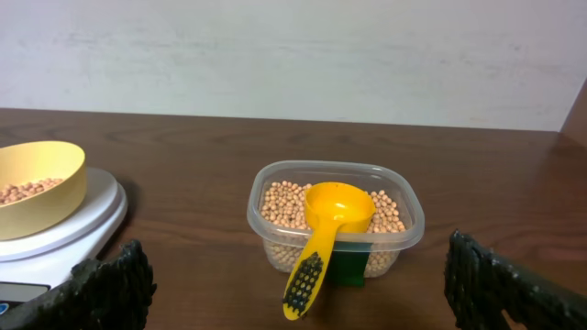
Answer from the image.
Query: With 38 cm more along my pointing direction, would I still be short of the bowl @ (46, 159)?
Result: No.
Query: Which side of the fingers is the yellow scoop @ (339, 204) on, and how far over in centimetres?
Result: right 4.6
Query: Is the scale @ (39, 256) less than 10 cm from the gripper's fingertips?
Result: No.
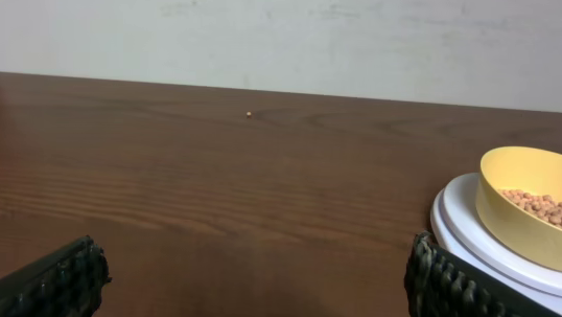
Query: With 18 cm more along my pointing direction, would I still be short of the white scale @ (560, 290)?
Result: No.
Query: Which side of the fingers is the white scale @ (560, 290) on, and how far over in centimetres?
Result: right 21.9
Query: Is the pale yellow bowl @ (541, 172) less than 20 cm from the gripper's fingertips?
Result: No.
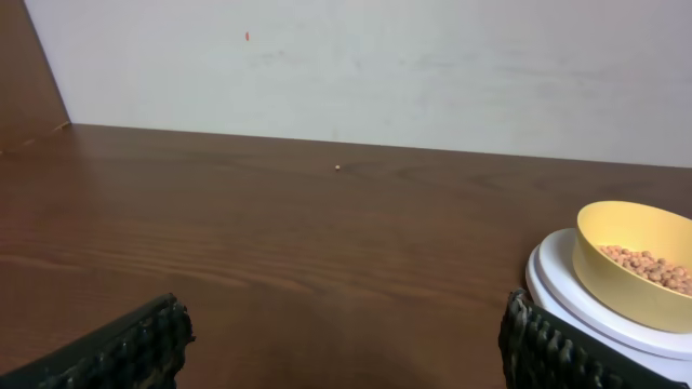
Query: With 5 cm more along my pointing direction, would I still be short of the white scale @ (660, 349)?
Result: Yes.
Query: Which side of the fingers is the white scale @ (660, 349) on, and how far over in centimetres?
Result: right 21.9
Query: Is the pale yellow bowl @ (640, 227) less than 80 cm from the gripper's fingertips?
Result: Yes.
